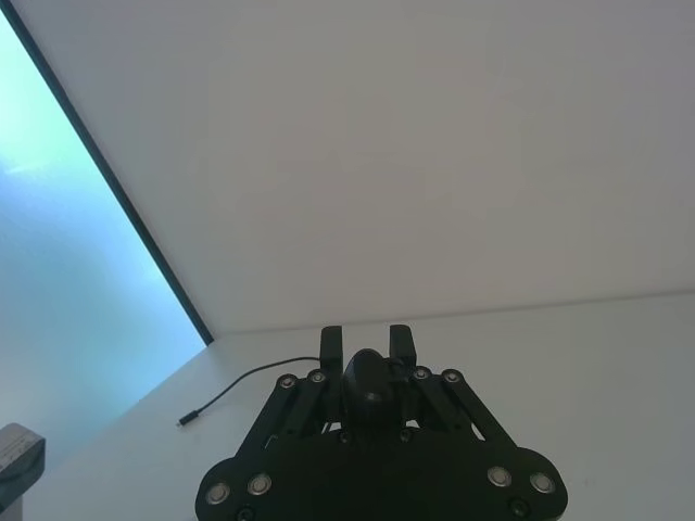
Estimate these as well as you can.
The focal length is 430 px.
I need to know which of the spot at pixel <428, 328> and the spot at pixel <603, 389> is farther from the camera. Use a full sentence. Of the spot at pixel <428, 328> and the spot at pixel <603, 389>, the one with the larger depth is the spot at pixel <428, 328>.
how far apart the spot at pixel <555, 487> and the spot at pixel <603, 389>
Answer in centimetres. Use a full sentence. From the spot at pixel <555, 487> to the spot at pixel <603, 389> it is 32.8 cm.
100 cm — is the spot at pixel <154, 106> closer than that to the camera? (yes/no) Yes.
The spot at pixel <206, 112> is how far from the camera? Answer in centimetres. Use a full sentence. The distance from the camera to the spot at pixel <206, 112> is 69.6 cm.
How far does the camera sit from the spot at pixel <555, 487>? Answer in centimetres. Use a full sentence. The depth at the spot at pixel <555, 487> is 9.8 cm.
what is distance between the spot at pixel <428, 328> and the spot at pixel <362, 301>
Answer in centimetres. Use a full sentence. The direct distance between the spot at pixel <428, 328> and the spot at pixel <362, 301> works out to 15.9 cm.
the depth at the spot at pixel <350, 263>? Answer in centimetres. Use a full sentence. The spot at pixel <350, 263> has a depth from the camera of 69.6 cm.
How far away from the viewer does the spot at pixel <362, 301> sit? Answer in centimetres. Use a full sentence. In this image, the depth of the spot at pixel <362, 301> is roughly 72.8 cm.
